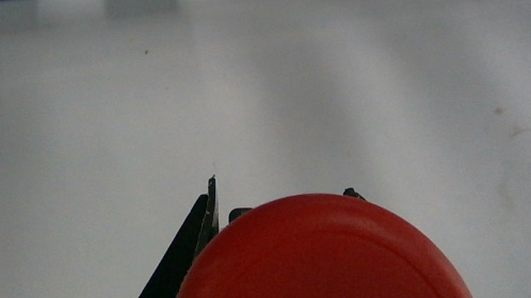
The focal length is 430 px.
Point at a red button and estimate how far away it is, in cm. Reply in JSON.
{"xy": [327, 276], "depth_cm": 5.7}
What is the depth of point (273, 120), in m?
0.29
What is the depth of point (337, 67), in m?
0.32
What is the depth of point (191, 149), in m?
0.27
